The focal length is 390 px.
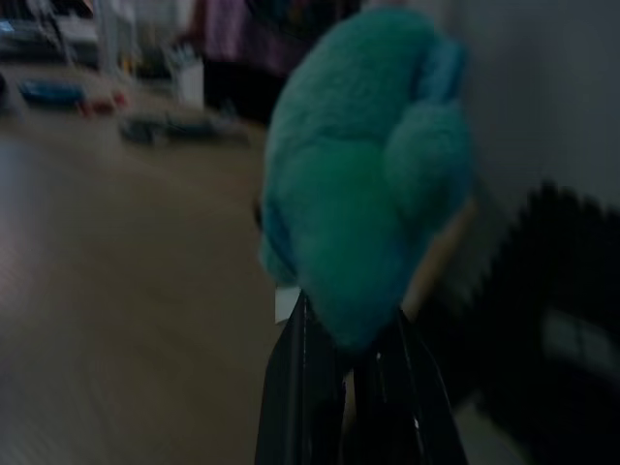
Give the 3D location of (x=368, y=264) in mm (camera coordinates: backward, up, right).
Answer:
(-67, -5, 10)

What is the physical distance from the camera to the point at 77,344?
23.5 centimetres

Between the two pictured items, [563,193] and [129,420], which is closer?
[129,420]

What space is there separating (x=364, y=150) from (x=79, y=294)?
266 mm

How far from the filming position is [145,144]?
21.48 inches

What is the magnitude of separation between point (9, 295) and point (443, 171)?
0.999 feet

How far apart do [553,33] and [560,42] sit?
2.3 centimetres

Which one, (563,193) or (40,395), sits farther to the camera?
(563,193)

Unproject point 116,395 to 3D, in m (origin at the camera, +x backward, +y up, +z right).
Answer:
(-0.209, -0.088, -0.106)

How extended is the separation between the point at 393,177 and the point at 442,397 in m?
0.041

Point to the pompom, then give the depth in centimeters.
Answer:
(363, 195), 7.1 centimeters

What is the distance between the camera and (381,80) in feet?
0.264

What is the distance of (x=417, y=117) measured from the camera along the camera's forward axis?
0.235 ft

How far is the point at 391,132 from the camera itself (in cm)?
7.9

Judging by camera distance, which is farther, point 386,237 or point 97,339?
point 97,339

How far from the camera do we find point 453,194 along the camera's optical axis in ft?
0.219

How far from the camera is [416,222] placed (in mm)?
69

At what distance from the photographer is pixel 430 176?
65mm
